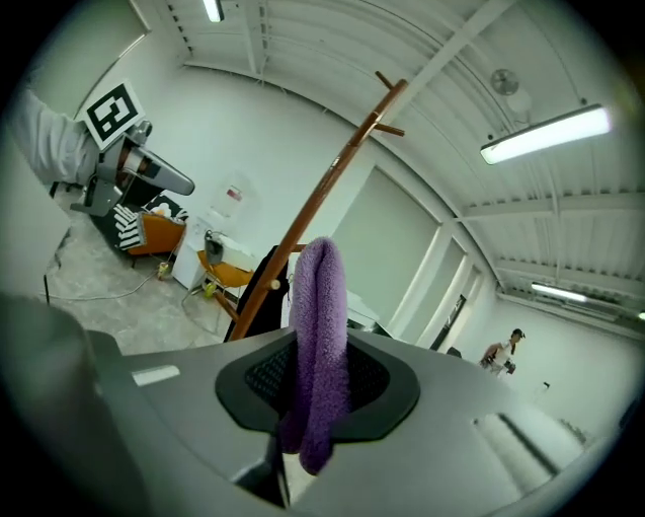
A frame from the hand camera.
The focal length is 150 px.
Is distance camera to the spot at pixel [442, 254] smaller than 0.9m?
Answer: No
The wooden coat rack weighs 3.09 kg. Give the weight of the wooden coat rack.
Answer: 3.09 kg
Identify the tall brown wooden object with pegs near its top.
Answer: A coat rack
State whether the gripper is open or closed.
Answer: Closed on something
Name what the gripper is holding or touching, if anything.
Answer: A purple fuzzy cloth
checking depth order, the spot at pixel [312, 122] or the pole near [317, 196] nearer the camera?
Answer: The pole near [317, 196]
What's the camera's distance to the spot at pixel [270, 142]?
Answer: 1.47m
